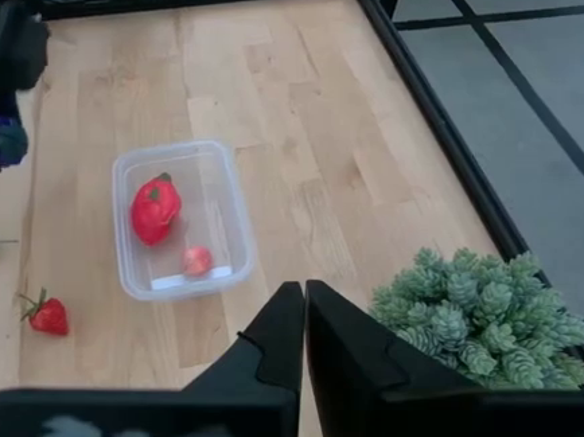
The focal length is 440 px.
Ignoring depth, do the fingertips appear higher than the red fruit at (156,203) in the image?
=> No.
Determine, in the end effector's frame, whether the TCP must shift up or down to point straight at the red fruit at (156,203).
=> For pointing at the red fruit at (156,203), the required vertical shift in the end effector's frame is down.
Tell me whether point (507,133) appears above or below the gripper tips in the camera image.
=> In the camera image, point (507,133) is above the gripper tips.
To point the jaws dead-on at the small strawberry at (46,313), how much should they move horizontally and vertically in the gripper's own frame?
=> Move the gripper 20.1 centimeters left and 15.6 centimeters down.
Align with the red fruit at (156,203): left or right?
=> Easy: left.
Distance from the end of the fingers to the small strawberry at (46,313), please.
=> About 34.9 centimeters straight-line.
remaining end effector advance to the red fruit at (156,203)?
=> 31.5 centimeters from the fingertips.
